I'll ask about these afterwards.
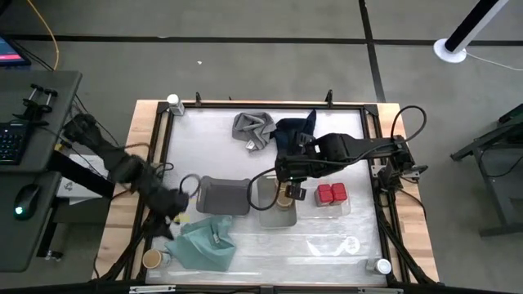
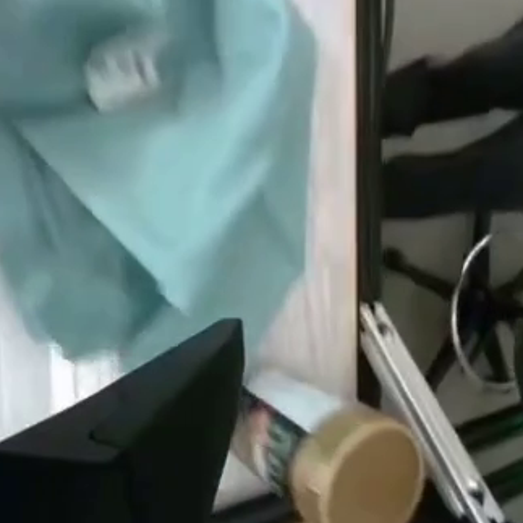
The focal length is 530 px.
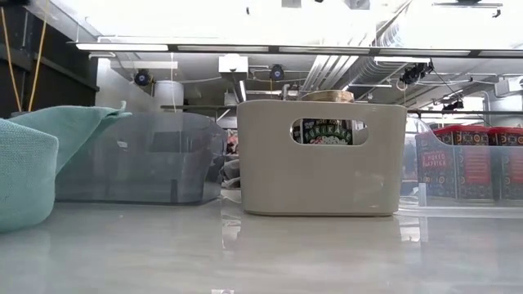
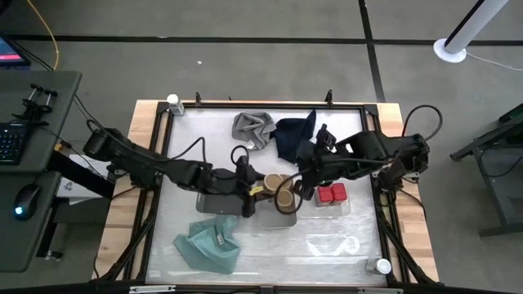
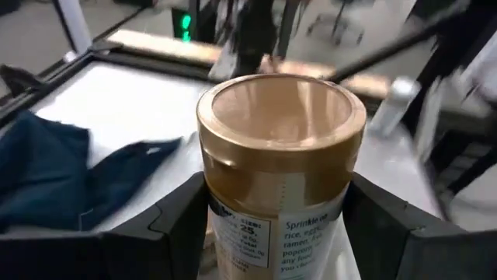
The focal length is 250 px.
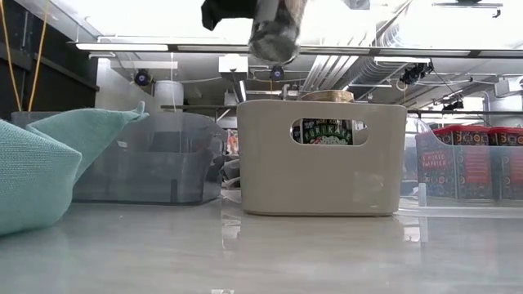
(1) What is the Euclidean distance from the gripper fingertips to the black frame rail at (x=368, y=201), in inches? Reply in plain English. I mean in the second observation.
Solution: 10.1 inches away.
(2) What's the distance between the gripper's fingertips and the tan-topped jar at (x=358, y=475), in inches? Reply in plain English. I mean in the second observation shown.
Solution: Approximately 5.7 inches.
